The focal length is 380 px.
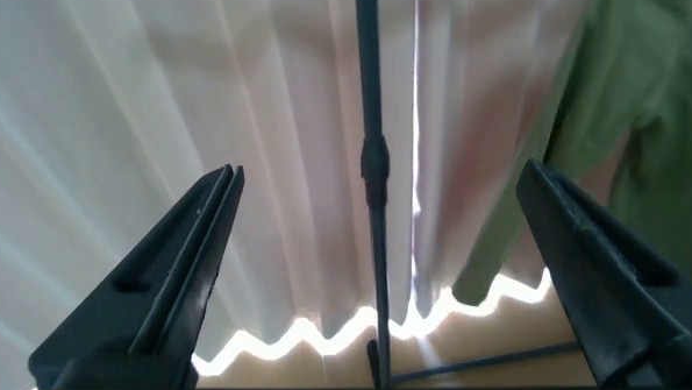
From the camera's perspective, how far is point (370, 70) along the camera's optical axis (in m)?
0.283

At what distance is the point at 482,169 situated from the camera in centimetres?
71.9

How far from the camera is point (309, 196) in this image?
0.705 metres

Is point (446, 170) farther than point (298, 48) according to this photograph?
Yes

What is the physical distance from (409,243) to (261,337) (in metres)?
0.497

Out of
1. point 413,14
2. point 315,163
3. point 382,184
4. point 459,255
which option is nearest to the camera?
point 382,184

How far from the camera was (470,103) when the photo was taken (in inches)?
24.61

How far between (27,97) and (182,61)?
0.711ft

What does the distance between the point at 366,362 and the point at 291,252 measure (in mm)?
423

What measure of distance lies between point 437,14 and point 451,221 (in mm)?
431

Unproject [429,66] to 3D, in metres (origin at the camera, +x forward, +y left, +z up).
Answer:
(0.561, -0.125, 0.192)

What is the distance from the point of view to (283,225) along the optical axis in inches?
29.57

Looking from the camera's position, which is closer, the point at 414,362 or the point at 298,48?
the point at 298,48

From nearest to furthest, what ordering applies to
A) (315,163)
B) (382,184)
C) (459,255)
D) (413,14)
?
1. (382,184)
2. (413,14)
3. (315,163)
4. (459,255)

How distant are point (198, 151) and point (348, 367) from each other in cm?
70.7

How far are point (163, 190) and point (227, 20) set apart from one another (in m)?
0.319

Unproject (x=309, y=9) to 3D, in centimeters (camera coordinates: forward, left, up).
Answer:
(50.3, 4.8, 24.9)

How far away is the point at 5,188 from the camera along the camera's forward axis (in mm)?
606

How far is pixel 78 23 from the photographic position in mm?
469

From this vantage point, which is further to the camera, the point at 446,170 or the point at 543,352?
the point at 543,352

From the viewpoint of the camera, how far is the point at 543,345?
99.8 centimetres

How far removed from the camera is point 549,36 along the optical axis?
57.4 cm

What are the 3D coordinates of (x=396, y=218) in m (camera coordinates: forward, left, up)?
(0.772, -0.102, -0.047)
